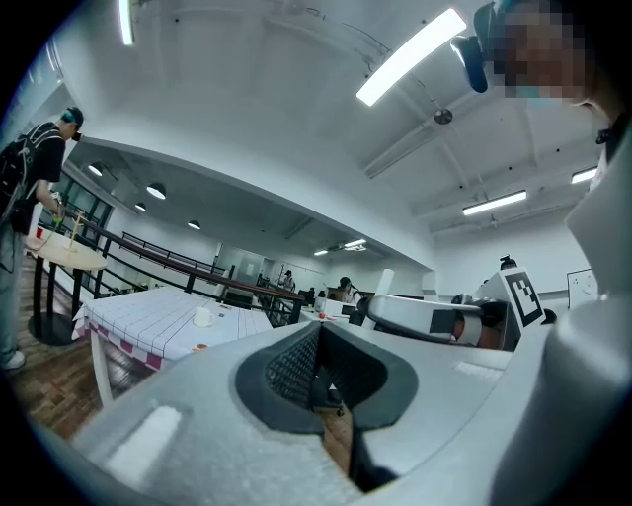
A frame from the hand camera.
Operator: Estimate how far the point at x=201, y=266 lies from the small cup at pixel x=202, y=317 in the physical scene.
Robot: approx. 5.23 m
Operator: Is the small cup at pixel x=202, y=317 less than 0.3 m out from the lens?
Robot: no
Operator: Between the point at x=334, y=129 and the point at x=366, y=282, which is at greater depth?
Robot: the point at x=366, y=282
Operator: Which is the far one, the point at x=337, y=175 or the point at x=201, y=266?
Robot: the point at x=201, y=266
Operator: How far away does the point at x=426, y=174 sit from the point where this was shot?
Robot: approx. 2.27 m
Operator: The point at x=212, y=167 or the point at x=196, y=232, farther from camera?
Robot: the point at x=196, y=232
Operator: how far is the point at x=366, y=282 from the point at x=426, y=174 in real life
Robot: approx. 3.77 m
